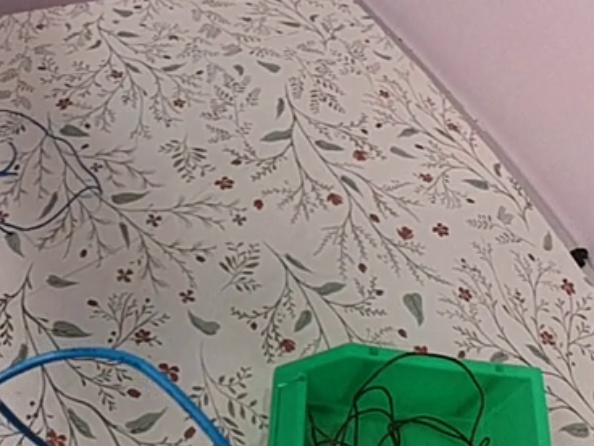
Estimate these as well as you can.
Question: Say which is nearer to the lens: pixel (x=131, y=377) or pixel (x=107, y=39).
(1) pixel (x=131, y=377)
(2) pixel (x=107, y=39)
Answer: (1)

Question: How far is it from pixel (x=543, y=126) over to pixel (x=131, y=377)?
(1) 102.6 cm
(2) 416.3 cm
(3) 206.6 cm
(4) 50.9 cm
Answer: (4)

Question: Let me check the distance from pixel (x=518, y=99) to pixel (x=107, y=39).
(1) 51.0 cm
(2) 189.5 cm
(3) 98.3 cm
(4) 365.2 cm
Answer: (1)

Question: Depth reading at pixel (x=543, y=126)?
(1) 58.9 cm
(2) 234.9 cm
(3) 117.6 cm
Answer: (1)

